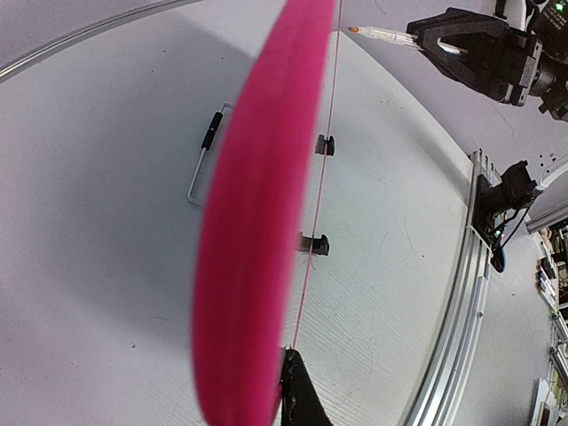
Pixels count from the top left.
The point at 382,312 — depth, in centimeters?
roughly 36.3 cm
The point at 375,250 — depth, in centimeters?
roughly 40.3 cm
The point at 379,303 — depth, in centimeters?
roughly 36.8 cm
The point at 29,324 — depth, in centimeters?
roughly 19.7 cm
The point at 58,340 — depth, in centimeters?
roughly 20.5 cm
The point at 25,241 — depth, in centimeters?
roughly 22.4 cm
